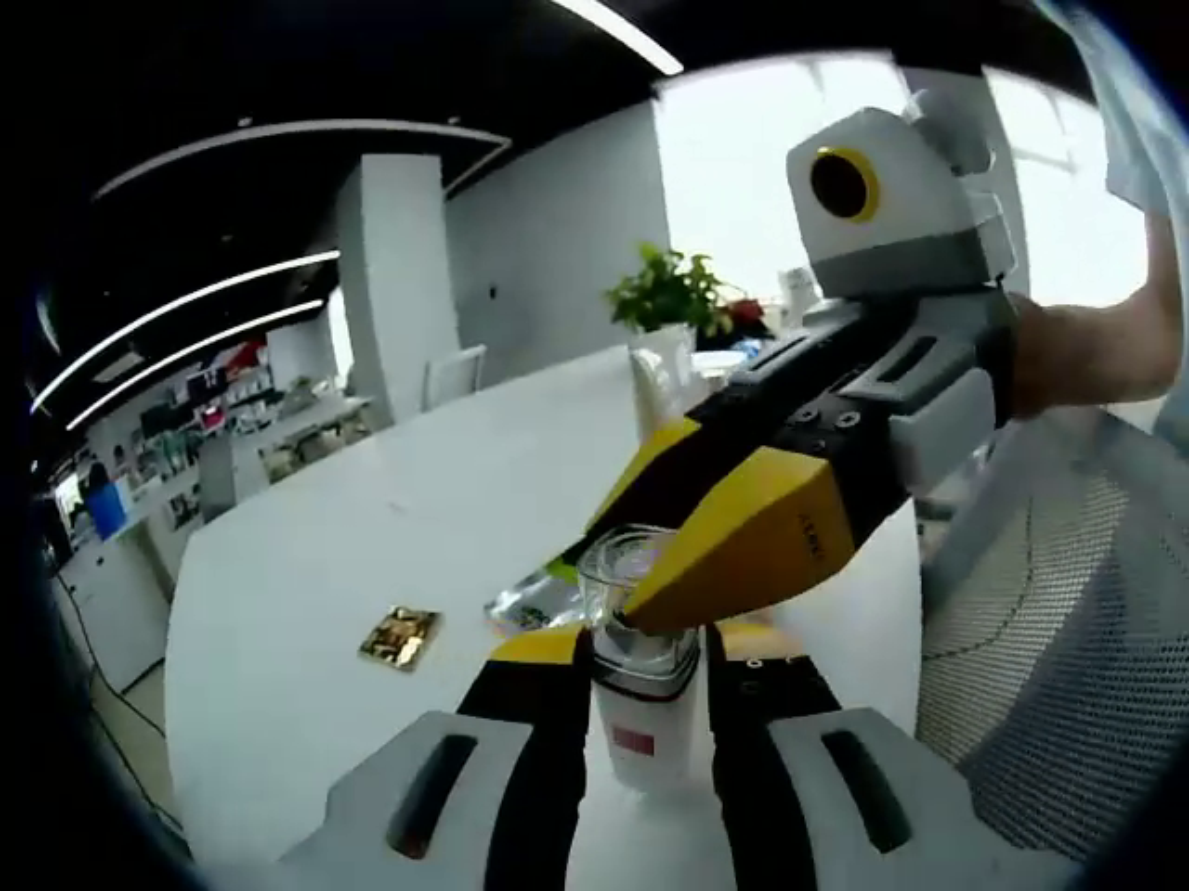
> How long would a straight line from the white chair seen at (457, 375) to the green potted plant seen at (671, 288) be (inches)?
31.0 inches
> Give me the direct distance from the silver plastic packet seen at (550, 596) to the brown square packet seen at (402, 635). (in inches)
5.0 inches
